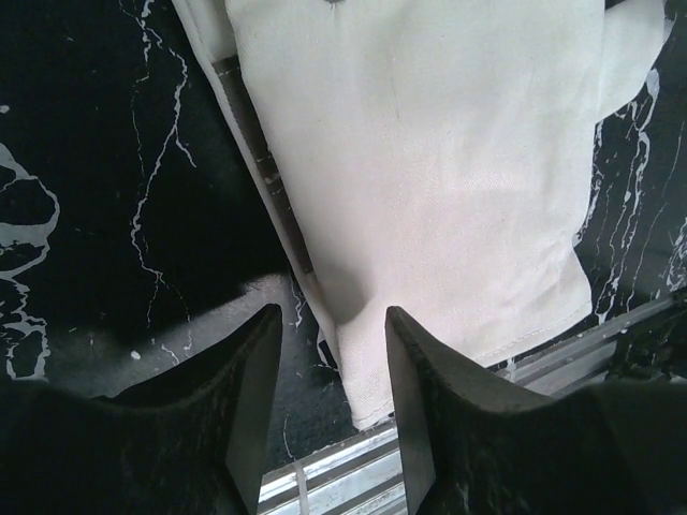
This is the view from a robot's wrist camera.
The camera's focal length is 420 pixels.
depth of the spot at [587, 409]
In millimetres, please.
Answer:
~34 mm
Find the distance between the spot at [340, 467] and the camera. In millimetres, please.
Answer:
~222 mm
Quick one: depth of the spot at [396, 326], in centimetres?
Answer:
~12.0 cm
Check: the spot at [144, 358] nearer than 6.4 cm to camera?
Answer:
no
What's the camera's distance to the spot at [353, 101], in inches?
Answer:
~5.3 in
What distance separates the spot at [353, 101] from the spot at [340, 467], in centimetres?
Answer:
~18.3 cm
